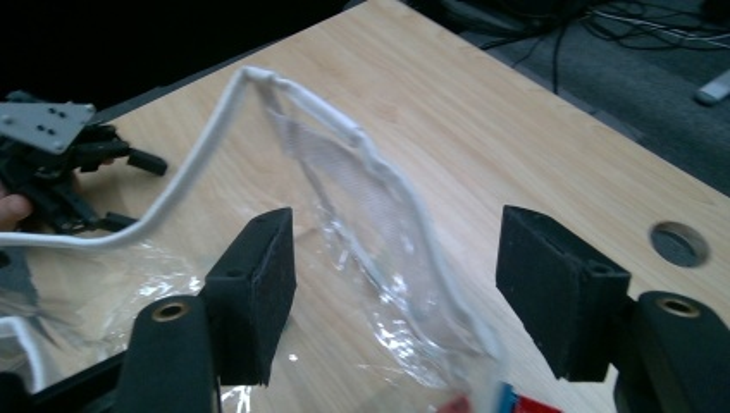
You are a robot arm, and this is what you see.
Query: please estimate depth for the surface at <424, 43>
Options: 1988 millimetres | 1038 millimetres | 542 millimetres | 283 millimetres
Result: 542 millimetres
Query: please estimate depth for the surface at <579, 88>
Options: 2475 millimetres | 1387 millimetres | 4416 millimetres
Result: 1387 millimetres
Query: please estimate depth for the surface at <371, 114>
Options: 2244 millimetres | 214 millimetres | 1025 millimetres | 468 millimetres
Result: 468 millimetres
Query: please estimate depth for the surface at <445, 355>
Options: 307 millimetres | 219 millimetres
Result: 307 millimetres
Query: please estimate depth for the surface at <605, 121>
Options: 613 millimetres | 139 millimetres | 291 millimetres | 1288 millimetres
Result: 1288 millimetres
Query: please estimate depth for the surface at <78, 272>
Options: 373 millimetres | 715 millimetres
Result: 373 millimetres
